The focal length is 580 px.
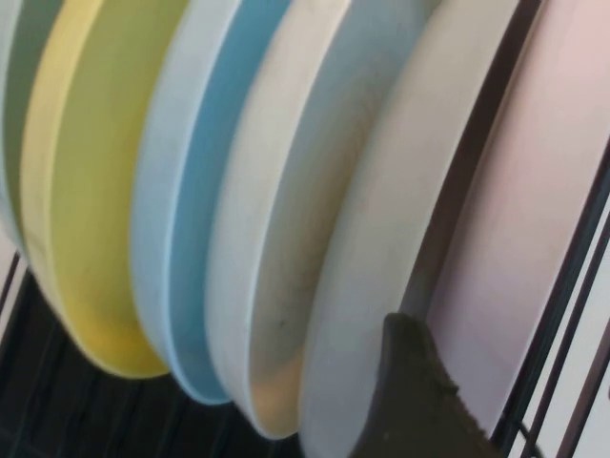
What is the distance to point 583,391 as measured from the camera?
0.285 meters

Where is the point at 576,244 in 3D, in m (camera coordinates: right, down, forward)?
(0.131, 0.004, 0.275)

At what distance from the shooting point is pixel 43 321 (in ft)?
1.119

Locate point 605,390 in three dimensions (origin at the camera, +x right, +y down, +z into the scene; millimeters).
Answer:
(147, 74, 280)

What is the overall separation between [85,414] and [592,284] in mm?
282

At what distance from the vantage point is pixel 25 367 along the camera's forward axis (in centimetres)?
34.2

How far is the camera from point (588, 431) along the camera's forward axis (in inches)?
11.04

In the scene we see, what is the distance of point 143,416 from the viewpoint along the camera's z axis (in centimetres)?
32.6

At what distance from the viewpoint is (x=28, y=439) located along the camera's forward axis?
0.341 metres

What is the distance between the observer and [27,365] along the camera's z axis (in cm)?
34.2

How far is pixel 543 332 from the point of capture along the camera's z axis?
28.3 cm

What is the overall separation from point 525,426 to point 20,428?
0.282 m

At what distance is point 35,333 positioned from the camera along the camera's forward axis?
34.2 cm

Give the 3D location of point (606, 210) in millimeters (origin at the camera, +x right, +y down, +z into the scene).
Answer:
(152, -13, 289)
